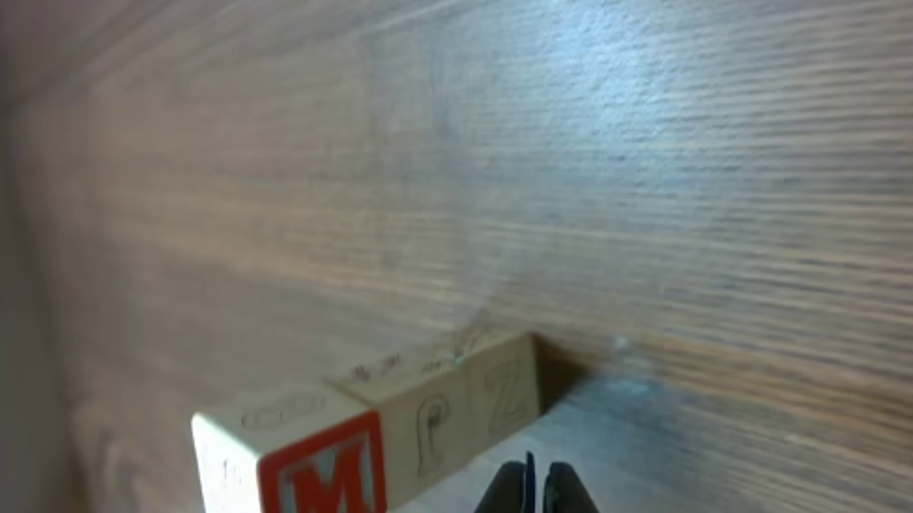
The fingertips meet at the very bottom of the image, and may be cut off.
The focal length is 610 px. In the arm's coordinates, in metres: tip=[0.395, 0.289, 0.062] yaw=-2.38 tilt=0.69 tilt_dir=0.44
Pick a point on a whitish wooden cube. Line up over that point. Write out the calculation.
Whitish wooden cube: at (289, 444)
Going straight down, the gripper lands at: (722, 357)
Gap right in the picture ≈ -0.058 m
Gap up in the picture ≈ -0.009 m
Picture right, in the arm's axes = (cos(yaw), sin(yaw)) = (cos(-2.38), sin(-2.38)) = (-0.724, -0.690)
Picture up, in the arm's axes = (-sin(yaw), cos(yaw)) = (0.690, -0.724)
Move = gap right × picture right + gap up × picture up = -0.058 × (-0.724, -0.690) + (-0.009) × (0.690, -0.724) = (0.036, 0.047) m
Target = tip + move = (0.395, 0.289) + (0.036, 0.047) = (0.431, 0.336) m
Length of the move = √(0.036² + 0.047²) = 0.059 m
Lined up to begin with (within 0.02 m)? 0.059 ≥ 0.02, so no
